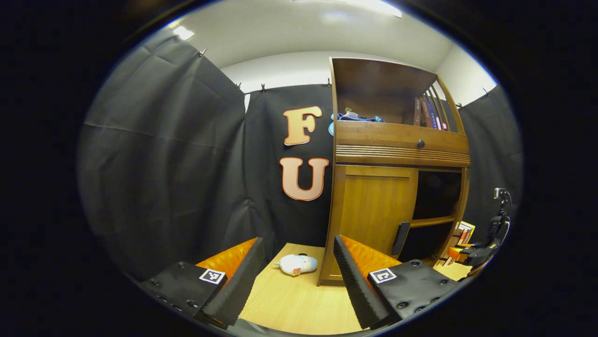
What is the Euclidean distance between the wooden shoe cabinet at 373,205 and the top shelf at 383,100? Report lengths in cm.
75.8
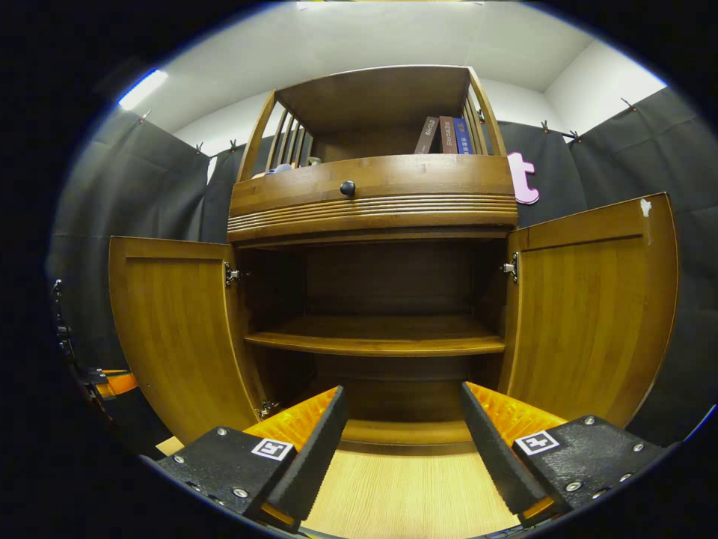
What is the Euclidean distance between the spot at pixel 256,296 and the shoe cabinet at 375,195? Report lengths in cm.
37.6
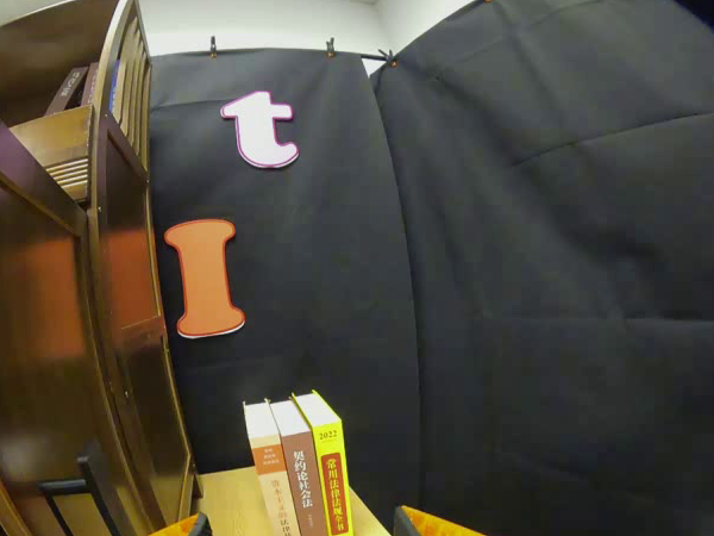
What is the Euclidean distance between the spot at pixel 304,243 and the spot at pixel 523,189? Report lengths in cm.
56.6
